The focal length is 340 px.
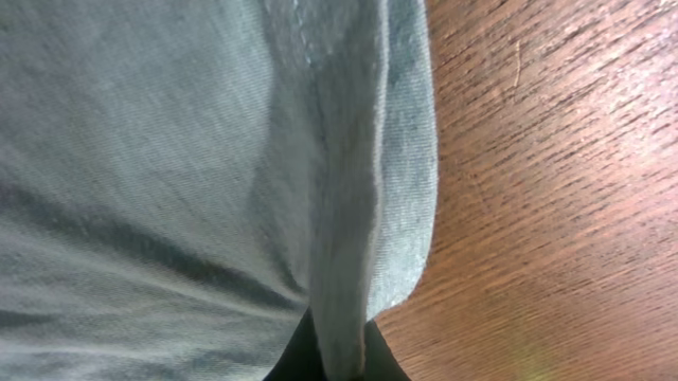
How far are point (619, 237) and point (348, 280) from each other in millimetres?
64

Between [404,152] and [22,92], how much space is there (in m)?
0.074

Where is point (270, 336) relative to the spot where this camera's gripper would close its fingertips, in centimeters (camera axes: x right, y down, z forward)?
(-1.9, 0.9, 0.7)

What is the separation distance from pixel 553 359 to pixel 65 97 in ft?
0.467

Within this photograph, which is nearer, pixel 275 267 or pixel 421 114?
pixel 421 114

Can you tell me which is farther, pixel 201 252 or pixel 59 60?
pixel 201 252

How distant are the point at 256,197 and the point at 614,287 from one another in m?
0.093

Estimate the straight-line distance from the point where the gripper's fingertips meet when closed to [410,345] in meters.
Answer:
0.027

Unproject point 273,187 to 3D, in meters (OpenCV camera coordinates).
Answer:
(-0.014, 0.000, 0.076)

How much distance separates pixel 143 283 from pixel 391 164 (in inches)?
2.85

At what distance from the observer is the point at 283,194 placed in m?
0.077

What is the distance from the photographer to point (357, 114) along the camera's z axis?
65 millimetres

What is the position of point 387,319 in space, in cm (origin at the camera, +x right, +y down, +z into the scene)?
(1.5, 3.7, 9.7)

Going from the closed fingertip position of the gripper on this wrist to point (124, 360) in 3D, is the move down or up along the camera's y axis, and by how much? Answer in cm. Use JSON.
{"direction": "down", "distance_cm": 2.6}

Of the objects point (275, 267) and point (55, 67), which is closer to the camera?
point (55, 67)

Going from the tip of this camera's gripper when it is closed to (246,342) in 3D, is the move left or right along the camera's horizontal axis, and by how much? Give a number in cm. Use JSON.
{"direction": "left", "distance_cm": 2.8}

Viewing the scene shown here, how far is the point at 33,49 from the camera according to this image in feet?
0.201

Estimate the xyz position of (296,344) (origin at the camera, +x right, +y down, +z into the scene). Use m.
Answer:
(-0.008, 0.030, 0.066)

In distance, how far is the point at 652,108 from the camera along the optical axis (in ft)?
0.210

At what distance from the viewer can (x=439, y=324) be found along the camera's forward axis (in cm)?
9.7

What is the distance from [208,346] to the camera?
110 mm

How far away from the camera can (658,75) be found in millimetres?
61

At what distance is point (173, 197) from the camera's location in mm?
77

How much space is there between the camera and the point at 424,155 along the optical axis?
69 mm

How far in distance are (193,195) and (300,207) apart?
0.024 metres
